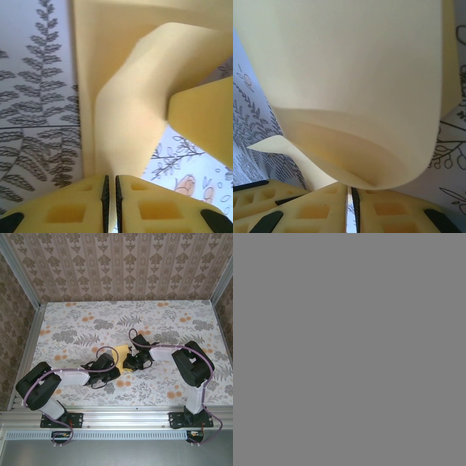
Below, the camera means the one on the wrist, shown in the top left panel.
the sheet at pixel (155, 54) sideways correction (cm; count right as positive): +2
the sheet at pixel (155, 54) depth along approach from the gripper tips (cm): 3
